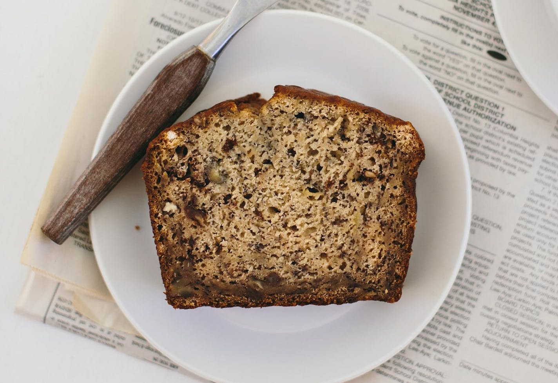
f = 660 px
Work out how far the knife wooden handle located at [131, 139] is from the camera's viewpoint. ~25.9 centimeters
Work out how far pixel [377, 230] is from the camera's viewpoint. ~25.5 centimeters
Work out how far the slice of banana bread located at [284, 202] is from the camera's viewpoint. ~25.3 centimeters
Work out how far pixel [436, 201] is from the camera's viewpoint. ~27.2 centimeters
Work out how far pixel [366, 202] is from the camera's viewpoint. ~25.3 centimeters
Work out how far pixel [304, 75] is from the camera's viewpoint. ~27.5 centimeters
